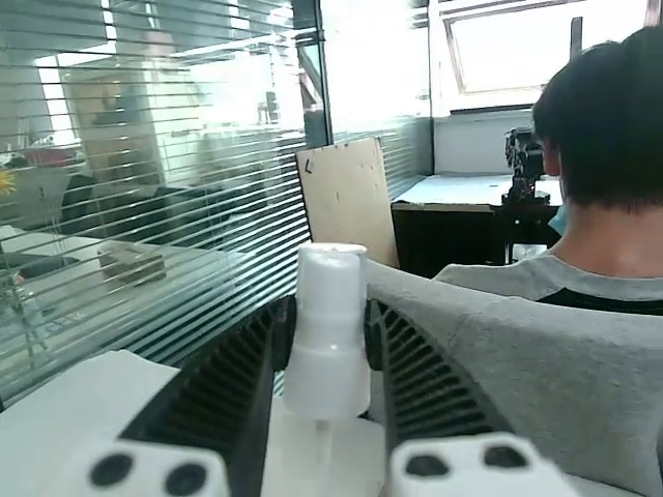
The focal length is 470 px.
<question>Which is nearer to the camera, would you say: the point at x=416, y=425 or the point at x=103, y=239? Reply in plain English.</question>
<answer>Should be the point at x=416, y=425.</answer>
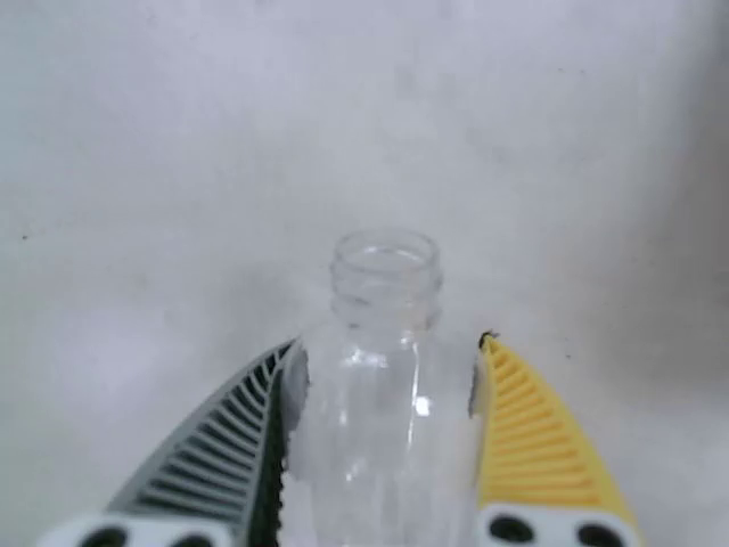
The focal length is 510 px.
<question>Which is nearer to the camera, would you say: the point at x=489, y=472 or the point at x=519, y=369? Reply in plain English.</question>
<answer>Should be the point at x=489, y=472.</answer>
